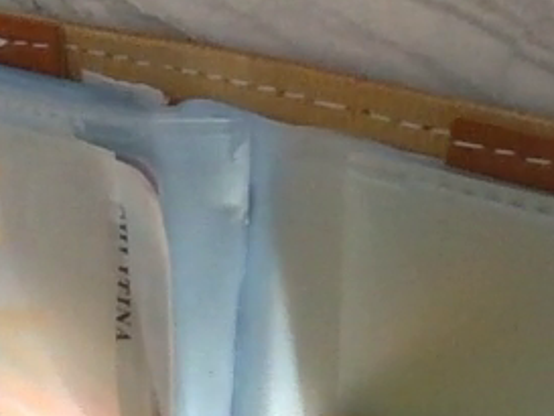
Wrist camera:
Operator: Guess how far the printed card near column 21, row 303 is from the lens.
[1] 9.9 cm [2] 19.4 cm
Robot: [1] 9.9 cm
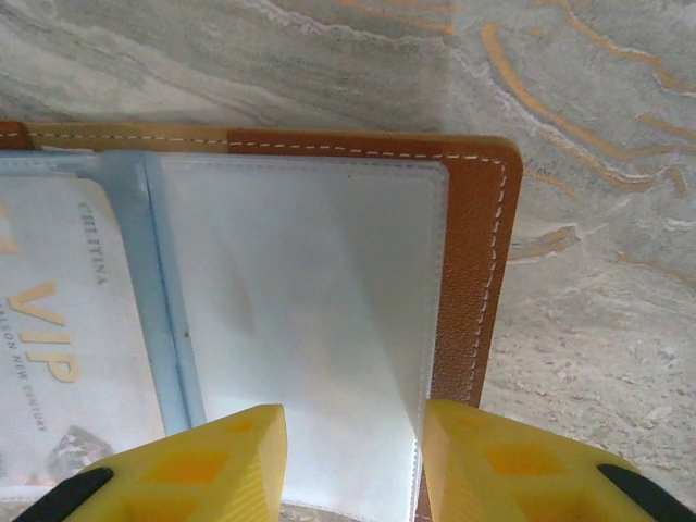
Operator: Guess how far the point at column 83, row 320 is from the lens.
[1] 9.9 cm [2] 20.4 cm
Robot: [1] 9.9 cm
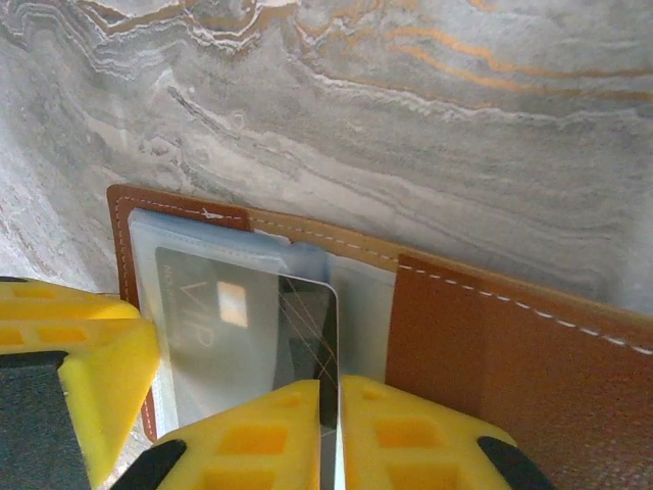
Operator: Guess how far the dark grey credit card near column 296, row 338 is from the lens.
[1] 1.0 cm [2] 4.4 cm [3] 9.3 cm [4] 2.0 cm
Robot: [3] 9.3 cm
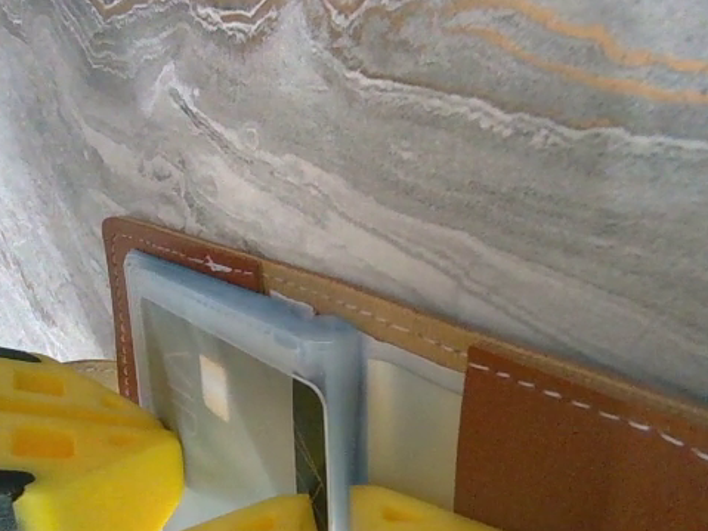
Operator: Guess how far the leather near column 572, row 459 is from the lens.
[1] 14.7 cm [2] 3.1 cm [3] 32.0 cm [4] 6.8 cm
Robot: [4] 6.8 cm
